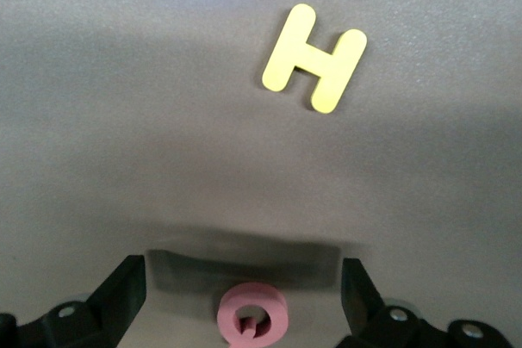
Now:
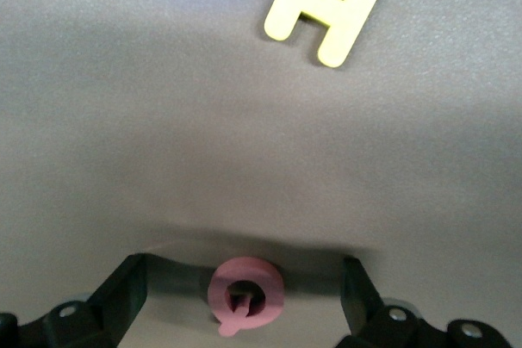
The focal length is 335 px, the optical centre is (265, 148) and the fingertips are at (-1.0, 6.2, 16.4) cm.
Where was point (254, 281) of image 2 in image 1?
[259, 305]
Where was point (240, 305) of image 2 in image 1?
[248, 327]
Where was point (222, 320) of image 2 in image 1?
[231, 341]
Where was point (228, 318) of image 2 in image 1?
[236, 339]
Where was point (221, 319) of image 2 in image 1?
[230, 340]
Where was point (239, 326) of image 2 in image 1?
[247, 347]
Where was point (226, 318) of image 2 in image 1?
[235, 339]
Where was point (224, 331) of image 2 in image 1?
out of view
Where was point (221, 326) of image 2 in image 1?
[230, 347]
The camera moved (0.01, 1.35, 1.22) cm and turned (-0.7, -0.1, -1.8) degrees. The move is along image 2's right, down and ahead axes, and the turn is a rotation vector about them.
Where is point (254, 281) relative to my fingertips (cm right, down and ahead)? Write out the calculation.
Match in image 1: (259, 305)
Lens distortion: small
Without the rotation = (259, 305) rotated by (0.7, 0.1, 1.8) degrees = (255, 300)
Shift in y = 300 - 281 = 19 px
Pixels from centre = 300 - 148 = 152 px
Depth = (focal length * move down - pixels from centre * move ahead) / shift = (335 * 1.35 - 152 * 1.22) / 19 = (452.25 - 185.44) / 19 = 266.81 / 19 = 14.0 cm
Right of the camera = (x - centre x) * depth / focal length = (254 - 265) * 14.0 / 335 = -0.5 cm
Down from the camera = (y - centre y) * depth / focal length = (281 - 148) * 14.0 / 335 = 5.6 cm
Offset = (right, down, depth) - fingertips = (-0.5, 5.6, 14.0) - (-1.0, 6.2, 16.4) = (0.5, -0.6, -2.4) cm
Between the fingers? yes
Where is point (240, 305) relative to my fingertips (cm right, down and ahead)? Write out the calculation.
Match in image 1: (248, 327)
Lens distortion: small
Without the rotation = (248, 327) rotated by (0.7, 0.1, 1.8) degrees = (243, 321)
Shift in y = 321 - 305 = 16 px
Pixels from centre = 321 - 148 = 173 px
Depth = (focal length * move down - pixels from centre * move ahead) / shift = (335 * 1.35 - 173 * 1.22) / 16 = (452.25 - 211.06) / 16 = 241.19 / 16 = 15.1 cm
Right of the camera = (x - centre x) * depth / focal length = (240 - 265) * 15.1 / 335 = -1.1 cm
Down from the camera = (y - centre y) * depth / focal length = (305 - 148) * 15.1 / 335 = 7.1 cm
Offset = (right, down, depth) - fingertips = (-1.1, 7.1, 15.1) - (-1.0, 6.2, 16.4) = (-0.1, 0.9, -1.3) cm
Between the fingers? yes
